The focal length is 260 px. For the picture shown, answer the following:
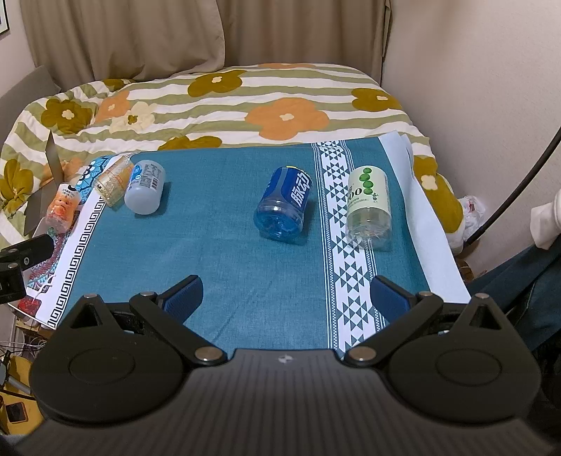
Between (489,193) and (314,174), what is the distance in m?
0.637

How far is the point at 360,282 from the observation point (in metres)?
0.318

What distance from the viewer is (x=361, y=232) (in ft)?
1.090

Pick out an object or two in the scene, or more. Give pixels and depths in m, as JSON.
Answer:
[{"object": "green-label cup", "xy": [368, 202], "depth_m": 0.322}, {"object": "white cup", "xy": [145, 191], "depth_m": 0.360}, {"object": "blue cup", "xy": [285, 207], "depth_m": 0.322}, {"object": "amber cup", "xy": [112, 179], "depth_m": 0.380}]

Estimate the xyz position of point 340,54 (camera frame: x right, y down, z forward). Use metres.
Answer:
(0.338, -0.956, 1.318)

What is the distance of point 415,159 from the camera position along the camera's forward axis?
63.7 centimetres

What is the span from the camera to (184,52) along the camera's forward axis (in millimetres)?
1186

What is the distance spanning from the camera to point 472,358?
0.144 feet

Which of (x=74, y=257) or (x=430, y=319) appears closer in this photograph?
(x=430, y=319)

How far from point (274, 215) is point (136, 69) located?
1.645 meters

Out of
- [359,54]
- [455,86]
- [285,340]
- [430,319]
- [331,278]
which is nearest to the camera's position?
[430,319]

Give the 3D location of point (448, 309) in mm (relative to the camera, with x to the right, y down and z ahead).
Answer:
(60, 34, 78)

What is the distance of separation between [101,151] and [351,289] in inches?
40.82

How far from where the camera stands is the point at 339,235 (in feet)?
1.196

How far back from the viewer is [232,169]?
45.6 centimetres

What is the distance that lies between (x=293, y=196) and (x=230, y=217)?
11.0cm

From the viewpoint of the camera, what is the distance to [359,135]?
79.1cm

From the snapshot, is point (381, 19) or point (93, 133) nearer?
point (93, 133)
